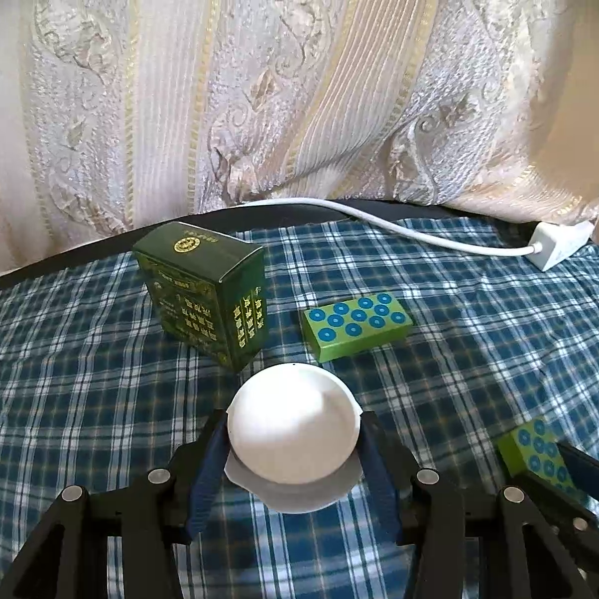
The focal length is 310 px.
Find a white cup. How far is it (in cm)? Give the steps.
Pixel: (292, 418)
Edge pixels: (236, 392), (350, 454)
Apparent span = sqrt((350 - 236)^2 + (454 - 392)^2) = 130 px
Real span ≈ 4.9 cm
Distance = focal length * real span / apparent span = 310 * 4.9 / 130 = 11.7 cm
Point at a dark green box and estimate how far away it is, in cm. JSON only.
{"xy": [203, 279], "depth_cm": 12.2}
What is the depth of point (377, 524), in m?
0.114
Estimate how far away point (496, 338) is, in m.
0.179
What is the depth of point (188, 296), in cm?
13.8
